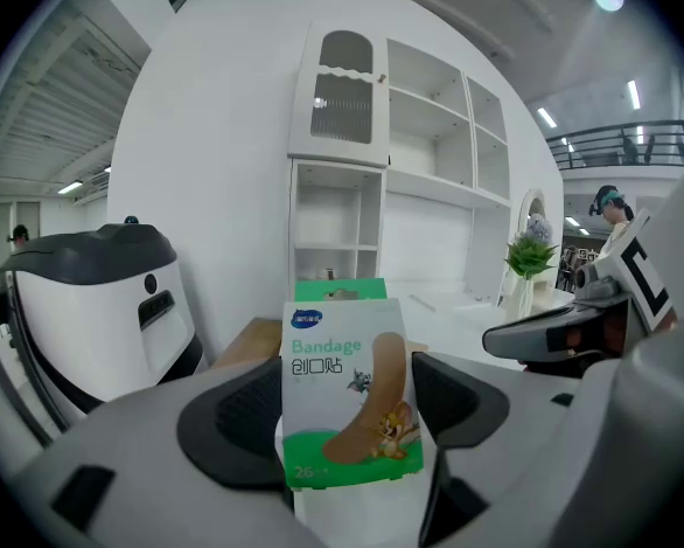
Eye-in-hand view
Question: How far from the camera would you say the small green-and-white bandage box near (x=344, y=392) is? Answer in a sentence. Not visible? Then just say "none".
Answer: The camera is 7.6 centimetres from the small green-and-white bandage box near (x=344, y=392).

